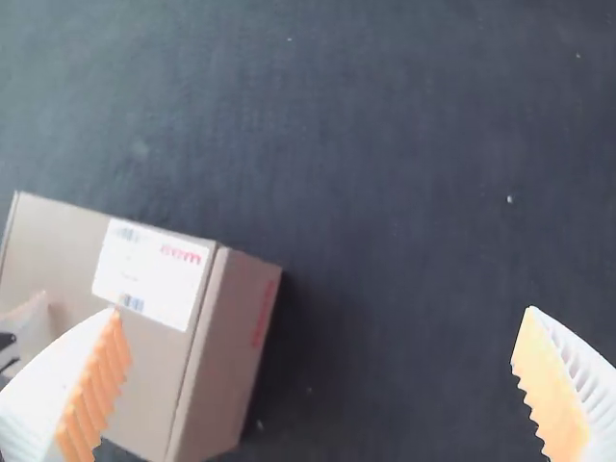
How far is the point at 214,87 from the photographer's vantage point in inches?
15.15

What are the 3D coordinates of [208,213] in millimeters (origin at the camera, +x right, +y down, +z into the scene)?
(-75, -21, 365)

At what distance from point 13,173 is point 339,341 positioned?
13.79 inches

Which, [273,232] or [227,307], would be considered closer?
[227,307]

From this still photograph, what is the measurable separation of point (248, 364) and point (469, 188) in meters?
0.176

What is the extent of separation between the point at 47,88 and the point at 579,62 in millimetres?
474

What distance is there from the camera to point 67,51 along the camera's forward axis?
44.4 cm

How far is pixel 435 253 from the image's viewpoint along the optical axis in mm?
320

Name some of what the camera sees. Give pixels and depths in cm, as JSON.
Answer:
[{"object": "box", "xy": [144, 327], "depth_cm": 26.2}]

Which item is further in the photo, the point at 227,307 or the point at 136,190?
the point at 136,190

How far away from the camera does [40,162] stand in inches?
16.68

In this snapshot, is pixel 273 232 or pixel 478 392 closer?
pixel 478 392

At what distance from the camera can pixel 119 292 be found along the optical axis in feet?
0.886

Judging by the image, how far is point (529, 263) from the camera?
0.993 ft

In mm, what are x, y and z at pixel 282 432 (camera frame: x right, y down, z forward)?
(-21, 123, 324)

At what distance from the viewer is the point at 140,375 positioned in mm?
259

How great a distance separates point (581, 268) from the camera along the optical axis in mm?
293

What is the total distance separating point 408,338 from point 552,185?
13.5 centimetres
